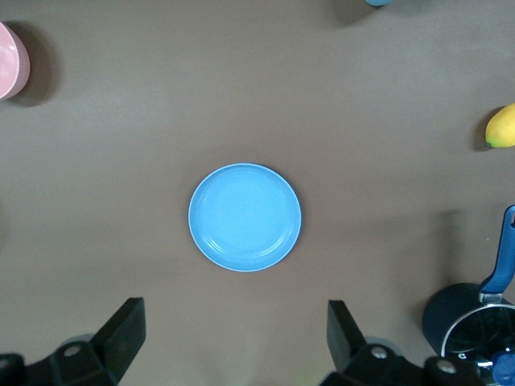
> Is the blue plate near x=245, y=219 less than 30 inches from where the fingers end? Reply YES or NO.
YES.
